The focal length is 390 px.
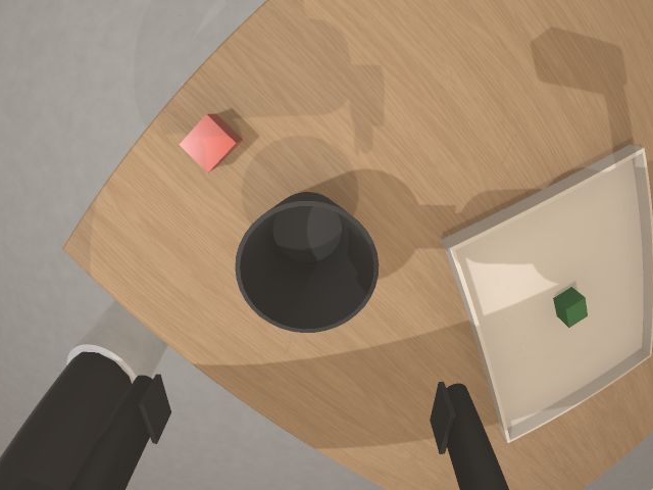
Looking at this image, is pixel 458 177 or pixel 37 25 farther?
pixel 37 25

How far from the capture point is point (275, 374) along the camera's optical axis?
1.179 feet

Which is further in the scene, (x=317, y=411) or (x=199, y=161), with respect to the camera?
(x=317, y=411)

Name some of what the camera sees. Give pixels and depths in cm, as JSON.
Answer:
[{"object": "block", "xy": [210, 142], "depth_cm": 25.5}, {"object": "tray", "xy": [546, 263], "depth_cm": 32.9}, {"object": "cup", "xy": [306, 264], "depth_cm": 31.3}, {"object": "cube", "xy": [570, 306], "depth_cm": 31.9}]

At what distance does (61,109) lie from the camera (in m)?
1.08

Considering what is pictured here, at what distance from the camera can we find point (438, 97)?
0.28 meters

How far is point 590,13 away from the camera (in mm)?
251

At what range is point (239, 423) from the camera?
5.157ft

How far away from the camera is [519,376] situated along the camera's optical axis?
0.38 metres

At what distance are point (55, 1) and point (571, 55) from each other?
1531 millimetres

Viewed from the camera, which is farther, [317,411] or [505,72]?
[317,411]

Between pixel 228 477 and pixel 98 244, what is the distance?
6.172ft

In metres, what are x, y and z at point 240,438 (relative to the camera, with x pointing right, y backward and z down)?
(-0.398, -1.608, 0.897)

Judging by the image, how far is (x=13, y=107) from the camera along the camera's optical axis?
41.68 inches

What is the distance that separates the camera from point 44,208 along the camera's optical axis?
1.20 meters

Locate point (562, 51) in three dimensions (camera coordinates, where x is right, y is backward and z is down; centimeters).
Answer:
(20.7, -26.4, -16.9)

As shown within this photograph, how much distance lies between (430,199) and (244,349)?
0.705 feet

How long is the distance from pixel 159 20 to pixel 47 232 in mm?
896
